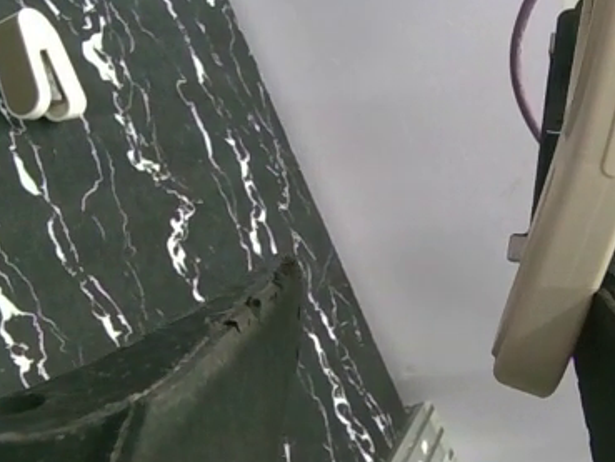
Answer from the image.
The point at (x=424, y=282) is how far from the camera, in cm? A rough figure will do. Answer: ~79 centimetres
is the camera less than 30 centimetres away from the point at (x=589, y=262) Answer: yes
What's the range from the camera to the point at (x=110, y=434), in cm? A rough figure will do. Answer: ~7 centimetres
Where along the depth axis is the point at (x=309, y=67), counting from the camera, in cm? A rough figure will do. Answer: ~78 centimetres
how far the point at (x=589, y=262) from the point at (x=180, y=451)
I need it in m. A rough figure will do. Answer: ~0.07 metres
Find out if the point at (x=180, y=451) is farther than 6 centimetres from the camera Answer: yes
